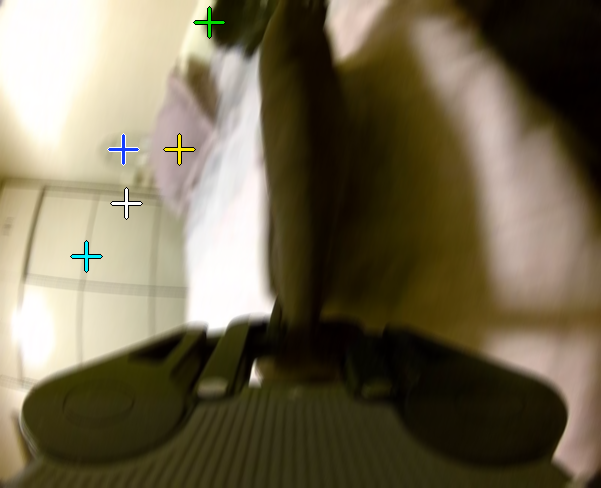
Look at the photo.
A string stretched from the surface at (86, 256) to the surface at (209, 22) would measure 214 cm.
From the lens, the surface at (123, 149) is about 180 cm away.
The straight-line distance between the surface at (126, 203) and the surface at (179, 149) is 148 cm.
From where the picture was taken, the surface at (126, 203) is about 219 cm away.
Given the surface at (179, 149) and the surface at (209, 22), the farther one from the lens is the surface at (179, 149).
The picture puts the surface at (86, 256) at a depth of 187 cm.
